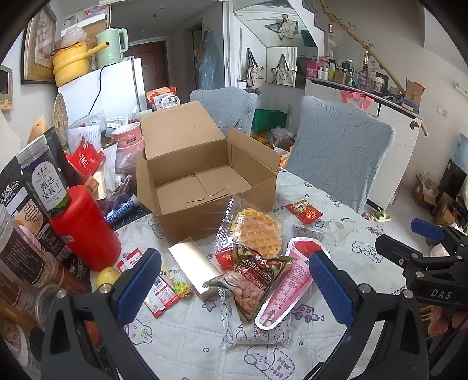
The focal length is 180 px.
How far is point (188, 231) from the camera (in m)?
0.30
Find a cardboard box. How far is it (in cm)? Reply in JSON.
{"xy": [189, 176], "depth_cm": 49.7}
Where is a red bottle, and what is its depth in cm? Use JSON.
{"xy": [83, 229], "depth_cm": 21.1}
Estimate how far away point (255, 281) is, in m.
0.19
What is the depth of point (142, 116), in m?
0.53
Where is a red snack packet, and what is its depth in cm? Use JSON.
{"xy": [301, 209], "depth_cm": 35.6}
